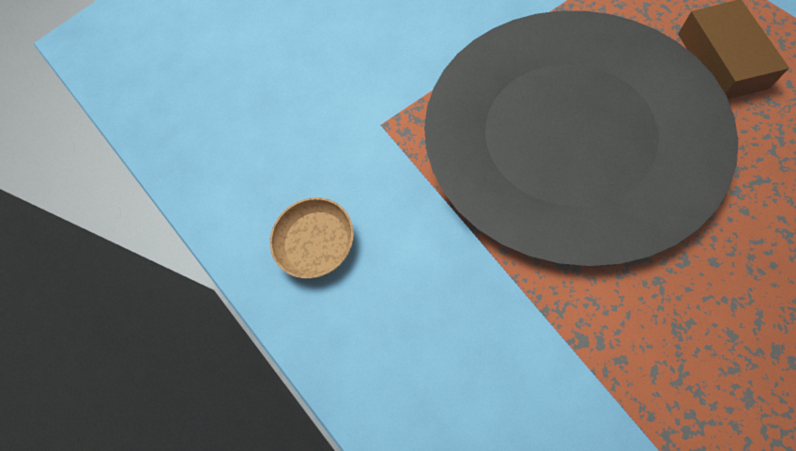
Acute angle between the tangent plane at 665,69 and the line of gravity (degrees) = 80°
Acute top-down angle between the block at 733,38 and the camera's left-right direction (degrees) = 78°
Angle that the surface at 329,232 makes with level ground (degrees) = 0°
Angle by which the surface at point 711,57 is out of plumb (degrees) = 0°
